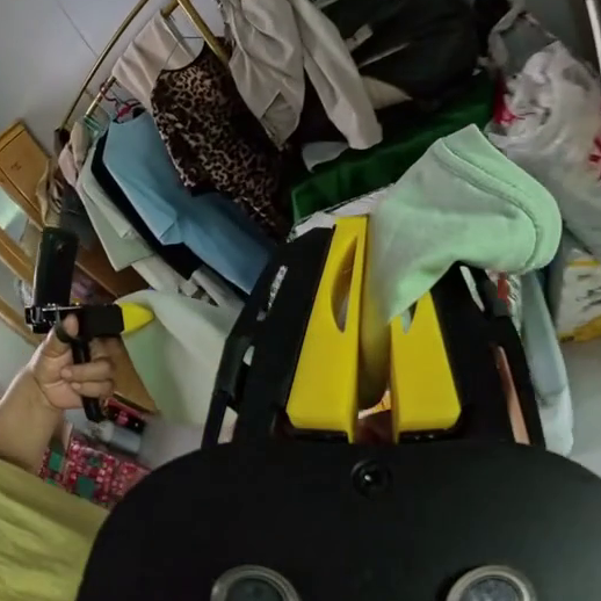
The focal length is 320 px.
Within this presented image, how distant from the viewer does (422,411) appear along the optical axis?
0.06 metres

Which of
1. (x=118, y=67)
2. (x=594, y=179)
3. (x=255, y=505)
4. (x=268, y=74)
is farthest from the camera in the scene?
(x=118, y=67)

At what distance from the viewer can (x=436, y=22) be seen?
436 mm

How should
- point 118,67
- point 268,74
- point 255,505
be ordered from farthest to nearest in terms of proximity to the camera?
point 118,67
point 268,74
point 255,505

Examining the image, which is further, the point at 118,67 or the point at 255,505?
the point at 118,67

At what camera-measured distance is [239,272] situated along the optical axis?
112.7cm

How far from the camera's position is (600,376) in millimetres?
800

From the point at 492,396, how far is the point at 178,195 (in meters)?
1.08

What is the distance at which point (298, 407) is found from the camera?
0.07 metres

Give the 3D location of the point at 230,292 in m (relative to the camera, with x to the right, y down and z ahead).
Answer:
(-0.257, -0.022, 1.197)

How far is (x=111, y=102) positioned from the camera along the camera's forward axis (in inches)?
37.63

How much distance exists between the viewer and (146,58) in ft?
2.54

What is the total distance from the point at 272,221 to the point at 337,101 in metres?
0.42

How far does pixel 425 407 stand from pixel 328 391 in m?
0.02

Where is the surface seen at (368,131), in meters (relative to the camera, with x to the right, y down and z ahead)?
(0.131, -0.348, 0.601)

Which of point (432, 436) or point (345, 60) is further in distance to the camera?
point (345, 60)

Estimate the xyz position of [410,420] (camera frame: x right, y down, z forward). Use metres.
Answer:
(0.021, 0.025, 0.063)

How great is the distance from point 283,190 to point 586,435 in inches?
50.04

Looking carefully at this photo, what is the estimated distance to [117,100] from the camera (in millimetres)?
956

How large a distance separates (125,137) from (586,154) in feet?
4.05

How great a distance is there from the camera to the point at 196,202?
1.02m

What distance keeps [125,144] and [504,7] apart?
1164 millimetres

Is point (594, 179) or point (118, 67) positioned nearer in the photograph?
point (594, 179)
